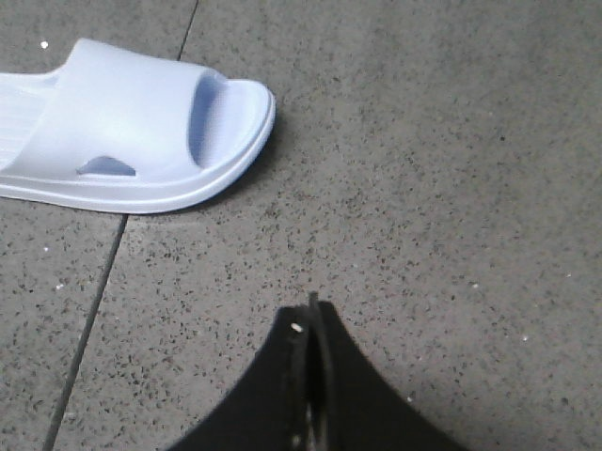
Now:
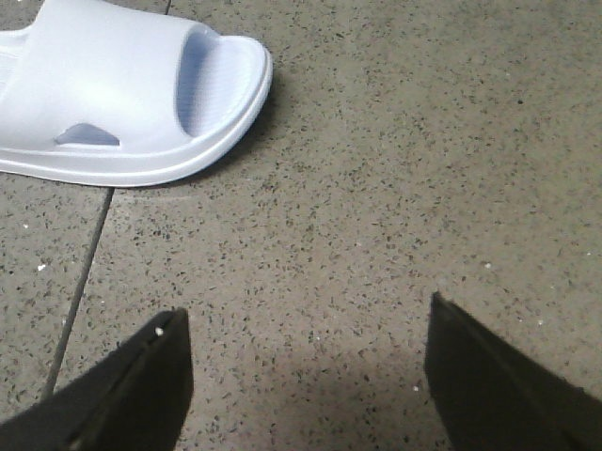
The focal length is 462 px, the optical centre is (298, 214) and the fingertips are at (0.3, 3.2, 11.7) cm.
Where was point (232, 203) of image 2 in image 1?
[238, 228]
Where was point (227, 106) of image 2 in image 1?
[234, 141]
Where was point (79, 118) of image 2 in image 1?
[101, 151]
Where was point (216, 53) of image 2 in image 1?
[225, 94]
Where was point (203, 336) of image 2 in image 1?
[210, 350]
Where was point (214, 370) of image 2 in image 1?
[220, 382]
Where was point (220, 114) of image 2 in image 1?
[228, 148]
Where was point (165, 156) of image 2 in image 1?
[176, 185]
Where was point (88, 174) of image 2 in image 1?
[105, 201]
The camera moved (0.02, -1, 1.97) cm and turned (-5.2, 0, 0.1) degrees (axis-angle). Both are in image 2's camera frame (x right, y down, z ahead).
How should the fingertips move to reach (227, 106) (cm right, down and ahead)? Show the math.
In image 1: (234, 141)
Lens distortion: small
Corrected for the turn = (234, 141) rotated by (5.2, 0, -0.1) degrees = (233, 97)
Parallax in y = 97 − 106 = -9 px, too small to triangulate
Depth ≈ 25.4 cm
Right of the camera = (x − centre x) × depth ÷ focal length = (227 − 298) × 25.4 ÷ 462 = -3.9 cm
Down from the camera = (y − centre y) × depth ÷ focal length = (106 − 214) × 25.4 ÷ 462 = -5.9 cm
Offset = (right, down, depth) − fingertips = (-3.9, -5.9, 25.4) − (0.3, 3.2, 11.7) = (-4.2, -9.1, 13.7) cm
Between the fingers? no
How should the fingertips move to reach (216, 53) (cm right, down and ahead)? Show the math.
In image 1: (225, 94)
Lens distortion: small
Corrected for the turn = (225, 94) rotated by (5.2, 0, -0.1) degrees = (223, 48)
Parallax in x = 223 − 216 = 7 px, too small to triangulate
Depth ≈ 27.7 cm
Right of the camera = (x − centre x) × depth ÷ focal length = (216 − 298) × 27.7 ÷ 462 = -4.9 cm
Down from the camera = (y − centre y) × depth ÷ focal length = (53 − 214) × 27.7 ÷ 462 = -9.7 cm
Offset = (right, down, depth) − fingertips = (-4.9, -9.7, 27.7) − (0.3, 3.2, 11.7) = (-5.2, -12.9, 16.0) cm
Between the fingers? no
